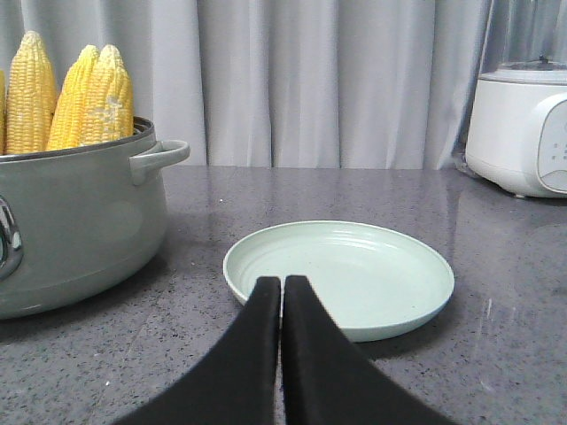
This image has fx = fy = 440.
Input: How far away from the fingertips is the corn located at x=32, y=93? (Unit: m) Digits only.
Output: 0.441
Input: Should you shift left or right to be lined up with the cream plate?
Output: right
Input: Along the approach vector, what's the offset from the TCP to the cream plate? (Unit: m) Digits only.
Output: 0.242
